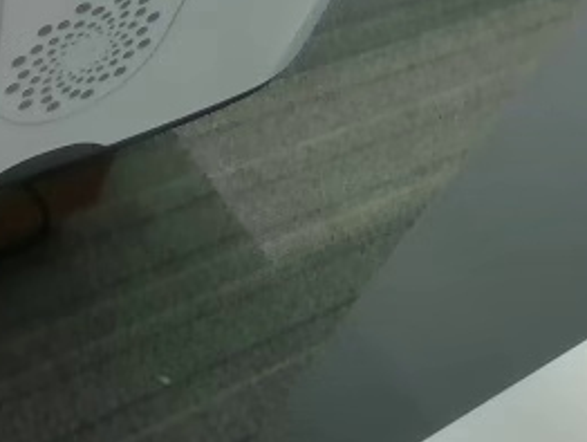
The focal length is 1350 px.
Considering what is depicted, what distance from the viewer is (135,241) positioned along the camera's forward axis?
1.609 meters

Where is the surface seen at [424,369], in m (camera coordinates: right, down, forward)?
(0.118, 0.133, 1.215)

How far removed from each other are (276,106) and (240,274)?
0.286 metres

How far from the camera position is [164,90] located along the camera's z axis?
0.380 metres

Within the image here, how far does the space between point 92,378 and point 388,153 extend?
1.883ft

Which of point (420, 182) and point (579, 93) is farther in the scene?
point (420, 182)

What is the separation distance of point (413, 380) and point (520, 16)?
106.5 centimetres

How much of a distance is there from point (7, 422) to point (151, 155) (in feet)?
1.334

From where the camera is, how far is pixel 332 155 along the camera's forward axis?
1.820 meters

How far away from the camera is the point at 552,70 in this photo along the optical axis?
38.51 inches

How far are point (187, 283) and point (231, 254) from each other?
79mm

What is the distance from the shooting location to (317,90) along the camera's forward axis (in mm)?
1879

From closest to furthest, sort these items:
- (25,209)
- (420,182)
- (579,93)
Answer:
1. (579,93)
2. (25,209)
3. (420,182)

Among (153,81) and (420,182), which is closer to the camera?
(153,81)

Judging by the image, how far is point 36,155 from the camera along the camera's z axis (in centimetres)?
36.5

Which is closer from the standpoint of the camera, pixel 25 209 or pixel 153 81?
pixel 153 81

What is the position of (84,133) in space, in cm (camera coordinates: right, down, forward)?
(-5.6, -2.4, 37.0)

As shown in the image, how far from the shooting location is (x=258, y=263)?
167.0cm

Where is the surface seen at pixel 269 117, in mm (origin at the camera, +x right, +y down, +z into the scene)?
(-31, -138, 1811)

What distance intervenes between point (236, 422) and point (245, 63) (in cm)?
116.7

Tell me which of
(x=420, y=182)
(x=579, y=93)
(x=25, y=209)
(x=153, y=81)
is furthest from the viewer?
(x=420, y=182)

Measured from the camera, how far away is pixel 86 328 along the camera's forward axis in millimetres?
1522

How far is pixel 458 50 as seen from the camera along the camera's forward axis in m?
2.044
